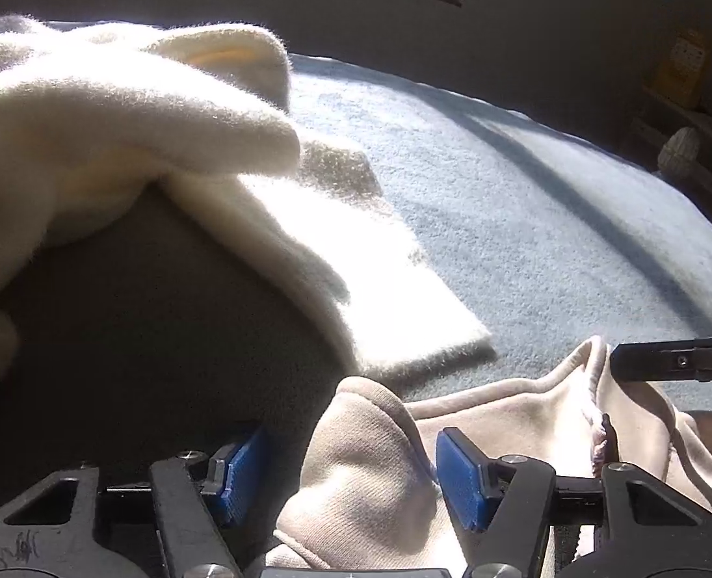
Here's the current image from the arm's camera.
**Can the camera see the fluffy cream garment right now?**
Yes

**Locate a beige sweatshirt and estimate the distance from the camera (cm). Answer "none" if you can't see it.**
371,480, 13.6 cm

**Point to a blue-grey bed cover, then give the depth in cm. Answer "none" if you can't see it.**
545,233, 37.5 cm

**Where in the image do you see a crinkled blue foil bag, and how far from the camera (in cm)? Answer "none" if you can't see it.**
none

